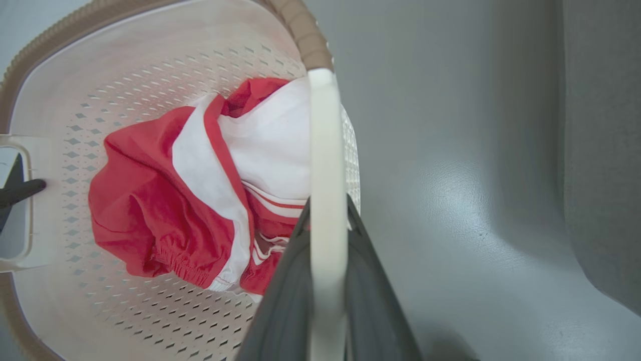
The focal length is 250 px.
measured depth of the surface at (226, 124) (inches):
7.7
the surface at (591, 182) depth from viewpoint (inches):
6.8
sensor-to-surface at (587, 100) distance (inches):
7.1
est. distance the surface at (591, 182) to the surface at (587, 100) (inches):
2.6
